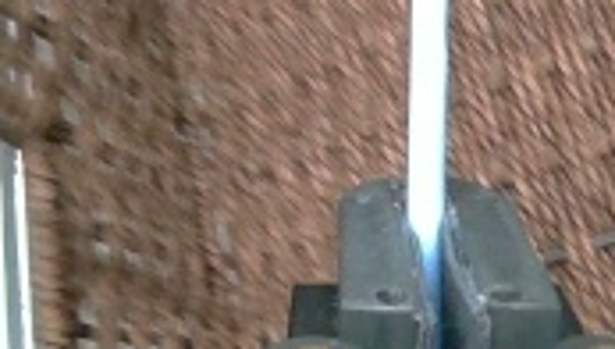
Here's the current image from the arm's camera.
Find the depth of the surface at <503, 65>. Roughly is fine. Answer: 21 cm
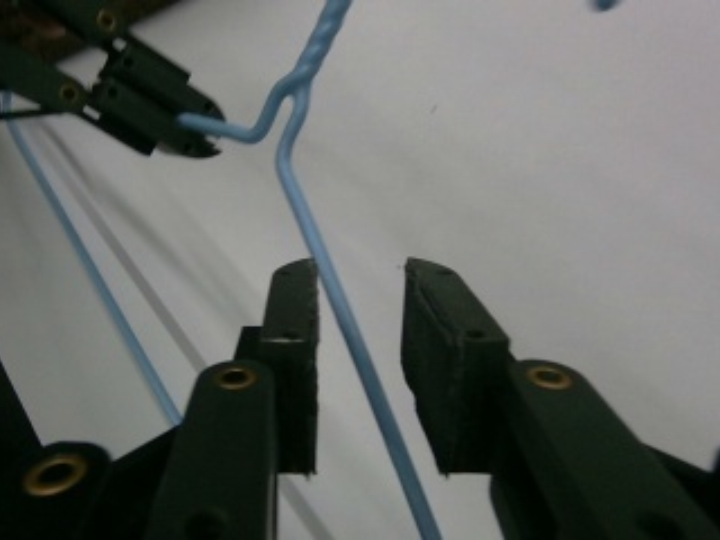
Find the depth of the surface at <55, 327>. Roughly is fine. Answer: 20 cm
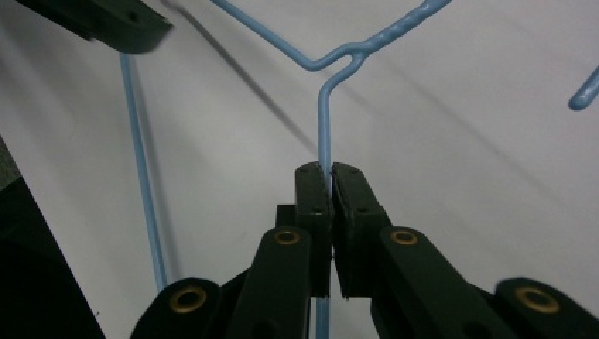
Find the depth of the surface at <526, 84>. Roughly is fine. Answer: 17 cm
